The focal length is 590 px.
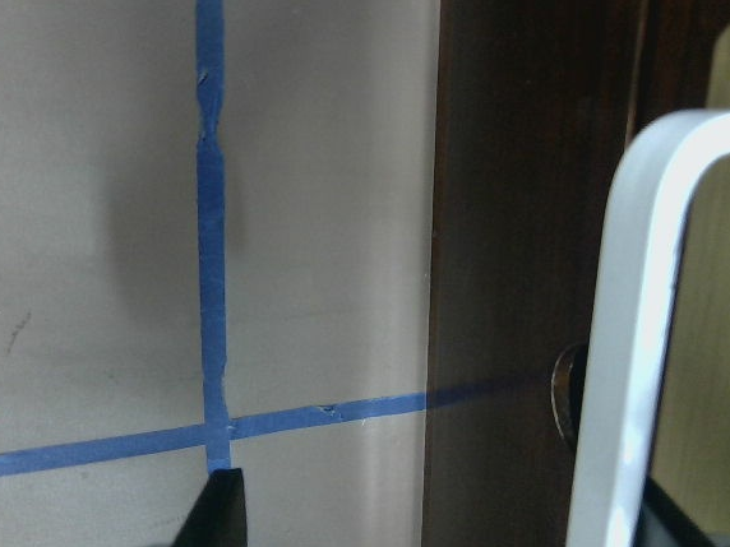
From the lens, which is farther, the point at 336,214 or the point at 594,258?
the point at 336,214

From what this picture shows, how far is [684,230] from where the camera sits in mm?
117

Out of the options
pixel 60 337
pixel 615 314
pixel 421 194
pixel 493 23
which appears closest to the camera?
pixel 615 314

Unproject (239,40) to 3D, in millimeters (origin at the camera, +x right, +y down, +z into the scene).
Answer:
(-47, -88, 223)

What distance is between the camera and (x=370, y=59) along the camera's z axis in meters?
0.241

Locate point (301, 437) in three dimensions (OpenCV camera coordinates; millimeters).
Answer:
(-29, 76, 275)

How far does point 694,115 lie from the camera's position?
0.108 metres

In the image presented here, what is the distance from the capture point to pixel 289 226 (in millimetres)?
247

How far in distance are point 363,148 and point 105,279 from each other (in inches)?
4.53

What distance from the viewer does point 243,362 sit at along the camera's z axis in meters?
0.256

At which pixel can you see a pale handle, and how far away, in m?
(640, 342), 0.117 m

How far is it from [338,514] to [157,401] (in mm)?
108

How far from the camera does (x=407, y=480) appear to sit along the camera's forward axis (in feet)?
0.990

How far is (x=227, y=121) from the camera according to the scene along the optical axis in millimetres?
229

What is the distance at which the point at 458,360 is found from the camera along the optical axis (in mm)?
253

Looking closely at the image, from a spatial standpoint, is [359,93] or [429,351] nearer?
[359,93]

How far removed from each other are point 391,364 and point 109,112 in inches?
6.30

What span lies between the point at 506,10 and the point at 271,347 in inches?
6.35
